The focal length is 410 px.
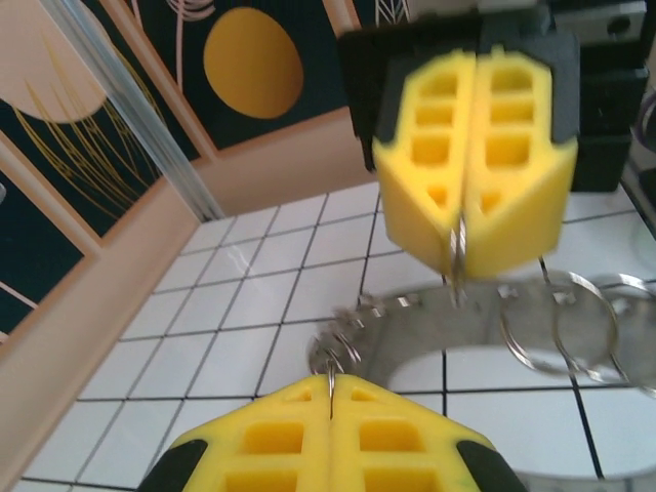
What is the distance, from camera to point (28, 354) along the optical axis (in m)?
0.55

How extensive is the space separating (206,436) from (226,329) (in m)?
0.49

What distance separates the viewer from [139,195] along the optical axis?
2.519 ft

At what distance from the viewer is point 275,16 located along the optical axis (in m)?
0.63

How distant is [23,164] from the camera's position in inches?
23.07

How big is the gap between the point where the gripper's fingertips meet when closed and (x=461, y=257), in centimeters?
4.4

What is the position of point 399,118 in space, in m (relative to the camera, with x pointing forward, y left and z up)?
(0.115, -0.021, 0.037)

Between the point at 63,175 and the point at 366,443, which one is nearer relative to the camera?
the point at 366,443

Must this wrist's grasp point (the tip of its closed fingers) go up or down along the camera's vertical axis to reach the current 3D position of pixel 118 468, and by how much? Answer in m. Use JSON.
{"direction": "down", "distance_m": 0.203}

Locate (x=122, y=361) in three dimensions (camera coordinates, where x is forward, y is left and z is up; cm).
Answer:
(58.1, 29.4, -16.3)

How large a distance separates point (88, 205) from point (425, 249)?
0.70m

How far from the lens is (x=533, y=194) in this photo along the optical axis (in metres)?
0.10

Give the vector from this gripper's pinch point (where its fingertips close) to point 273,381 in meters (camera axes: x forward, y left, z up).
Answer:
(0.344, 0.059, -0.110)

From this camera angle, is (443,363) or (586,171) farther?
(443,363)

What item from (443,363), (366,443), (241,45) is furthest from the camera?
(241,45)

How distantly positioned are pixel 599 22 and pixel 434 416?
0.437ft

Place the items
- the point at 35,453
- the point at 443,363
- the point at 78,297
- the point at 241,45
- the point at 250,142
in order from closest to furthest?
the point at 443,363, the point at 35,453, the point at 78,297, the point at 241,45, the point at 250,142

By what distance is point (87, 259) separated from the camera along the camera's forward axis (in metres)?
0.65

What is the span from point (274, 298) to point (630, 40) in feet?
1.55

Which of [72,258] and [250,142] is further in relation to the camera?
[250,142]

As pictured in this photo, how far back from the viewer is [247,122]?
757mm

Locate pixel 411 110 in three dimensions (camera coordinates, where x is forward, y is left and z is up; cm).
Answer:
(11.5, -2.4, 3.9)

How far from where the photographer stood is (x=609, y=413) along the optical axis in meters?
0.29

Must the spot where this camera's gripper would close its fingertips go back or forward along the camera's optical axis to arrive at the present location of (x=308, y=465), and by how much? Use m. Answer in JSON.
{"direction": "back", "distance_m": 0.035}

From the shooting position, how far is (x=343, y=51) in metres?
0.15

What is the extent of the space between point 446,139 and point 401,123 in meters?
0.01
